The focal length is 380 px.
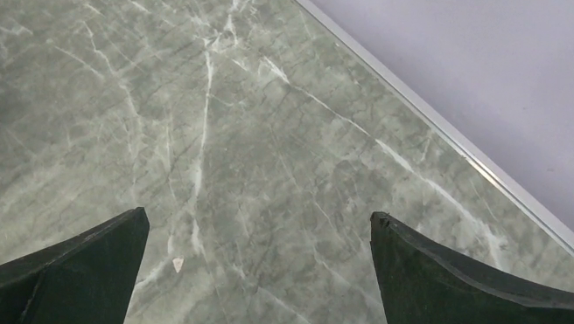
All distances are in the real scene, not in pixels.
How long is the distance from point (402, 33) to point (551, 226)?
0.594 feet

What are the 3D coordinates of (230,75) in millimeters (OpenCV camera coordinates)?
(-44, -66, 292)

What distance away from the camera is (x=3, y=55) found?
0.948 ft

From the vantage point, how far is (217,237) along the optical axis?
0.227m

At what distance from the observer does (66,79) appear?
0.281 meters

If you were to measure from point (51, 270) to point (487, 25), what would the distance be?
11.06 inches

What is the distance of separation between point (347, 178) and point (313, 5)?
0.182m

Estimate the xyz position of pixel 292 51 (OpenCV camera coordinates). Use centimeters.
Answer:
(0.4, -8.8, 30.8)

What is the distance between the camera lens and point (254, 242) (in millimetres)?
228

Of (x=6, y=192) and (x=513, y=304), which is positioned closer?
(x=513, y=304)

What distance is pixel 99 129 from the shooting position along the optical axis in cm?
26.1

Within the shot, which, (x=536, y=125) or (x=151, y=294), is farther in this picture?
(x=536, y=125)

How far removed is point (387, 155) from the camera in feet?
0.868

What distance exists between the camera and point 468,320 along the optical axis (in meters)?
0.075

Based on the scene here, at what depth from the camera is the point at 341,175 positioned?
25.4 centimetres

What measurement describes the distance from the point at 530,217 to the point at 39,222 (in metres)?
0.309

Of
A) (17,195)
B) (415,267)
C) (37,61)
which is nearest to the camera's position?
(415,267)

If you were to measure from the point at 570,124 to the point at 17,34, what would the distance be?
0.412 meters

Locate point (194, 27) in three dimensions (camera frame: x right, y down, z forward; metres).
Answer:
(-0.077, -0.112, 0.316)

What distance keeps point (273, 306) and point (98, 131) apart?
0.169 m

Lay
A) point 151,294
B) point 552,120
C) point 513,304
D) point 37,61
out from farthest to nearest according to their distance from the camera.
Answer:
point 37,61 → point 552,120 → point 151,294 → point 513,304

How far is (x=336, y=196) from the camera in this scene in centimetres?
24.6

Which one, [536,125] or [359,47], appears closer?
[536,125]
